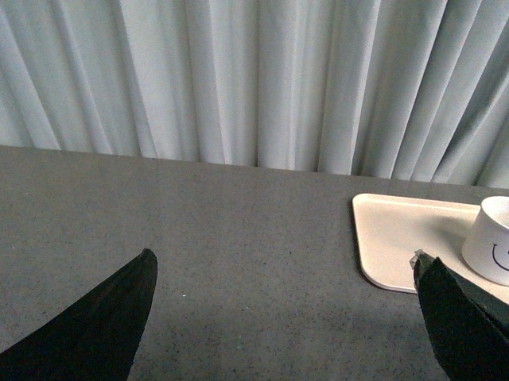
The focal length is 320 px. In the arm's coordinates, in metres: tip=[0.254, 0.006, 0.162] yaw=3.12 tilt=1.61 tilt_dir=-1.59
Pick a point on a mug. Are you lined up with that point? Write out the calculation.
Mug: at (485, 250)
Where the gripper would land if it went straight down: below the image
Gap right in the image: about 0.293 m
Gap up in the image: about 0.241 m
Image right, in the arm's axes = (cos(yaw), sin(yaw)) = (cos(3.12), sin(3.12)) = (-1.000, 0.022)
Image up, in the arm's axes = (-sin(yaw), cos(yaw)) = (-0.022, -1.000)
Move = gap right * image right + gap up * image up = 0.293 * (-1.000, 0.022) + 0.241 * (-0.022, -1.000) = (-0.298, -0.235) m
New position = tip + move = (0.254, 0.006) + (-0.298, -0.235) = (-0.044, -0.229) m
Length of the move = sqrt((-0.298)^2 + (-0.235)^2) = 0.380 m
Lined up (within 0.02 m)? 0.380 >= 0.02, so no
